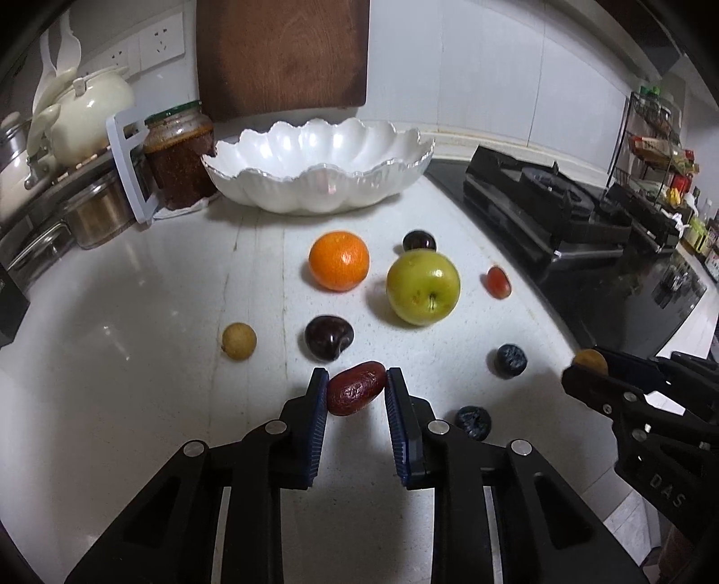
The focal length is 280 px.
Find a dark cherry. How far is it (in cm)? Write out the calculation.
Location: (328, 335)
Edge pixels: (311, 352), (343, 319)
Size in pixels = sqrt((343 - 311)^2 + (352 - 319)^2) = 46 px
Physical size: about 2.7 cm
Depth = focal length * physical size / size in pixels = 280 * 2.7 / 46 = 16.4 cm
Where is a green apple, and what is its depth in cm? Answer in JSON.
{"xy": [423, 280], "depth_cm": 15.9}
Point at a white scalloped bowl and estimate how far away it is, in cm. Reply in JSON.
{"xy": [320, 167], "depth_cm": 19.8}
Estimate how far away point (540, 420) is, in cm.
13.4
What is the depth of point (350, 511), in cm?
10.7
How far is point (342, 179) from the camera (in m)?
0.214
